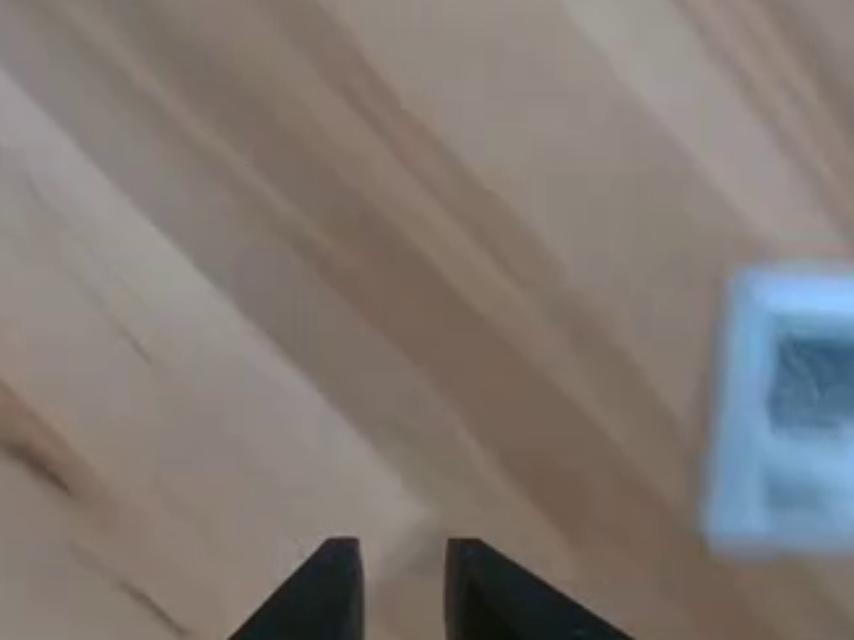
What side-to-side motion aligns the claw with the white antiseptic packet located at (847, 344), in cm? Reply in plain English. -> For the fingers to line up with the white antiseptic packet located at (847, 344), the hand should shift 9.9cm right.
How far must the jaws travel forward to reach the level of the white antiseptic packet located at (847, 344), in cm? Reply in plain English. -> For the fingertips to be even with the white antiseptic packet located at (847, 344), the arm must advance 7.8cm.
